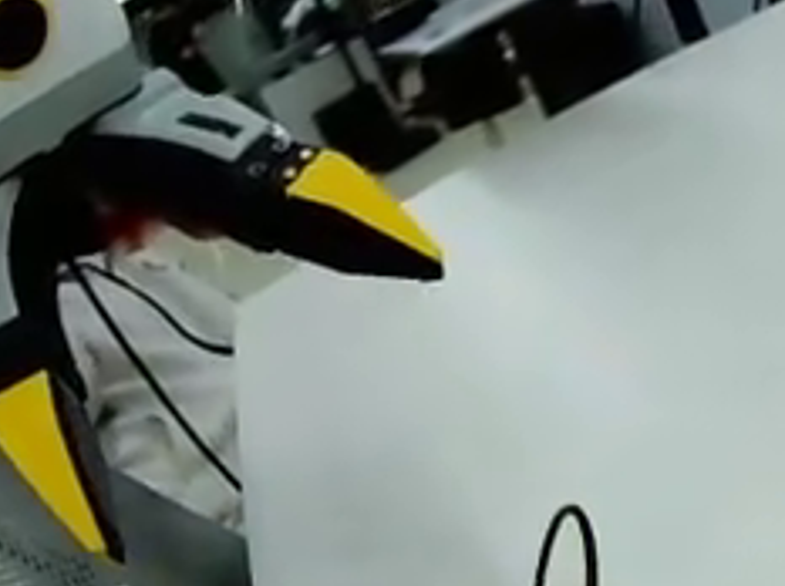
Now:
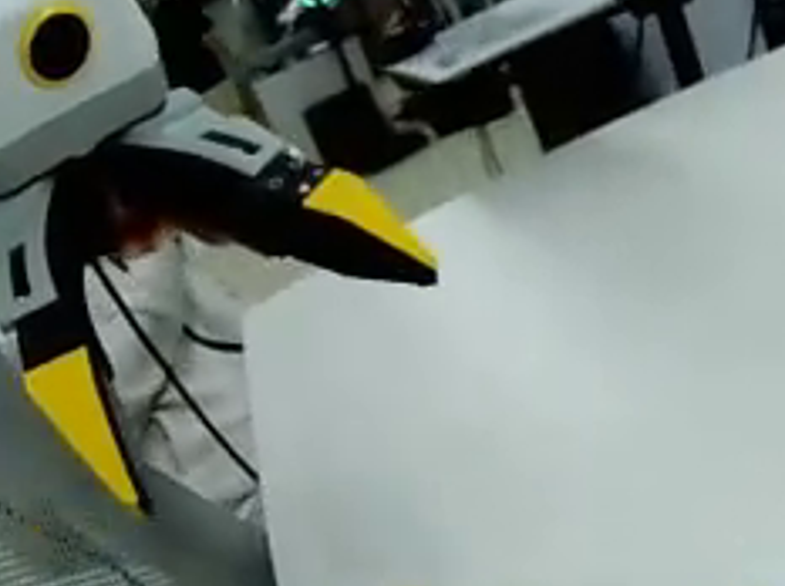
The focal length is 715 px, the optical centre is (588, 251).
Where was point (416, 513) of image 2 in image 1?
[408, 511]
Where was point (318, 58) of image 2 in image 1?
[324, 60]
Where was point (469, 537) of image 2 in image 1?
[467, 536]
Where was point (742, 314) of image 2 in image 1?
[768, 267]
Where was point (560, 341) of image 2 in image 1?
[567, 311]
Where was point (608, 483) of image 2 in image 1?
[623, 465]
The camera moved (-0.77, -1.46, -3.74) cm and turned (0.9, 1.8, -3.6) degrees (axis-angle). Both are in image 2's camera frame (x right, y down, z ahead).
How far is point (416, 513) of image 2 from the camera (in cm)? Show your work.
Match in image 1: (408, 511)
Lens distortion: too large to triangulate
Depth ≈ 28.0 cm
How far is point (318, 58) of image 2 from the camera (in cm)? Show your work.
Match in image 1: (324, 60)
Lens distortion: too large to triangulate
Depth ≈ 324.1 cm
